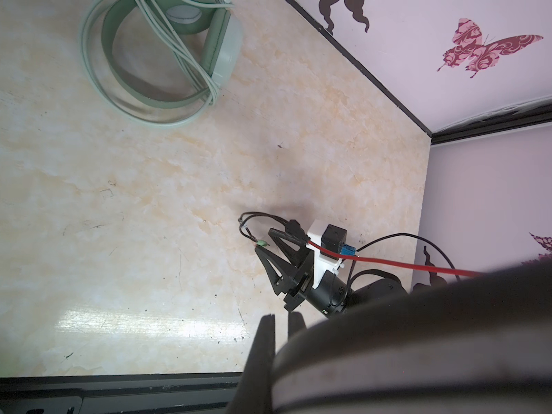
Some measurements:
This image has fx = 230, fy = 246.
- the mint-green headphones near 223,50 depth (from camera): 32.3 centimetres
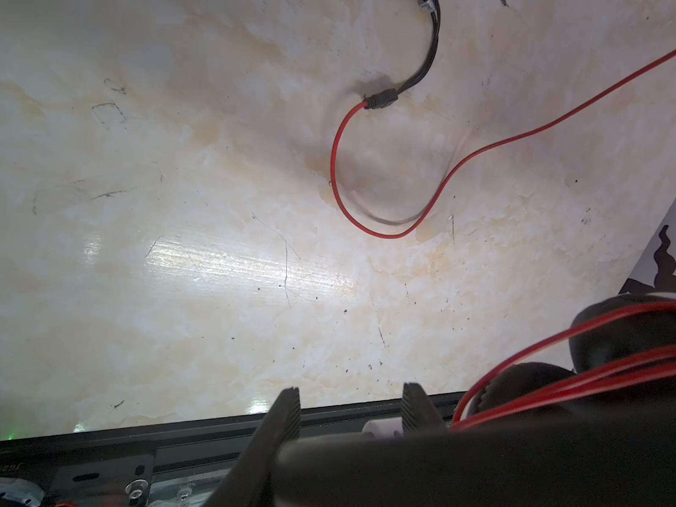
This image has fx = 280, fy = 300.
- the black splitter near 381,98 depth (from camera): 21.0 centimetres
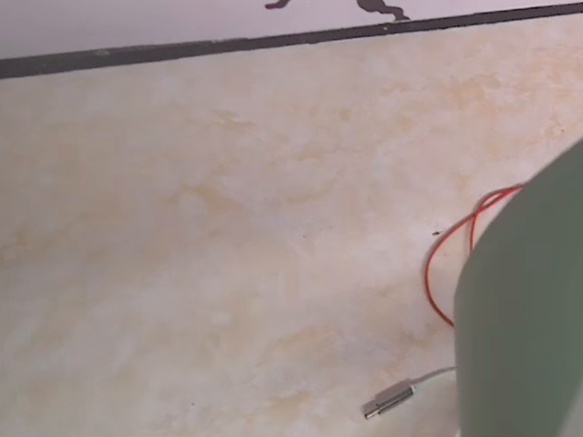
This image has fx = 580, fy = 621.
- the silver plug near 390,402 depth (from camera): 54.7 centimetres
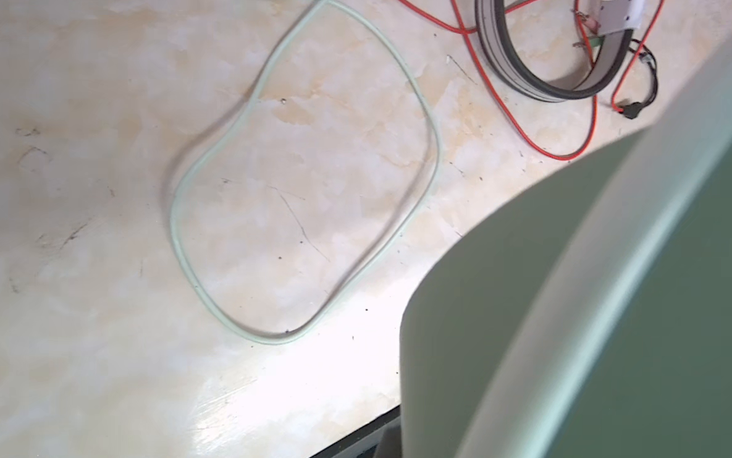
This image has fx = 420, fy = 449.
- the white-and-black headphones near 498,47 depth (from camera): 32.8 centimetres
